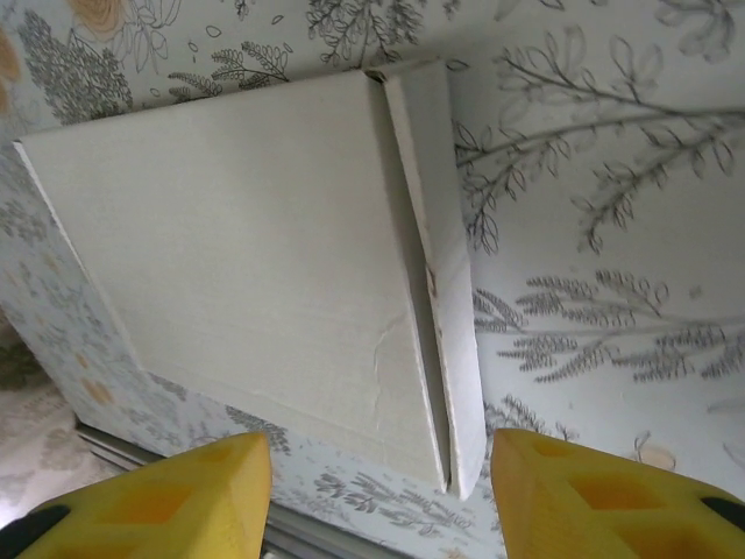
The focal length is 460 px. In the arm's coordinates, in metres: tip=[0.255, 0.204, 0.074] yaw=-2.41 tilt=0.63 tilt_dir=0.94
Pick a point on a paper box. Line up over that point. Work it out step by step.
Paper box: pixel (268, 238)
Spot straight below the gripper: (499, 304)
Offset right in the picture ≈ -0.059 m
Offset up in the picture ≈ 0.021 m
Picture right, in the arm's axes = (cos(yaw), sin(yaw)) = (cos(-2.41), sin(-2.41)) = (-0.744, -0.668)
Picture up, in the arm's axes = (-sin(yaw), cos(yaw)) = (0.668, -0.744)
Move = offset right × picture right + offset up × picture up = -0.059 × (-0.744, -0.668) + 0.021 × (0.668, -0.744) = (0.058, 0.024) m
Target = tip + move = (0.255, 0.204) + (0.058, 0.024) = (0.313, 0.228) m
Length of the move = √(0.058² + 0.024²) = 0.063 m
Lined up before the move (within 0.02 m)? 0.063 ≥ 0.02, so no
